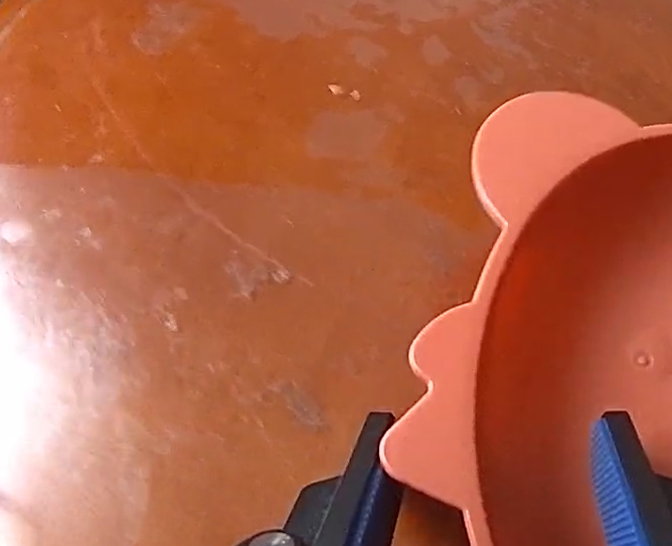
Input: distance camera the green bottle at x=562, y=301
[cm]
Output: not in the image
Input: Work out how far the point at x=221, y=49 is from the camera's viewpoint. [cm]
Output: 20.1 cm
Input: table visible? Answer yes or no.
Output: yes
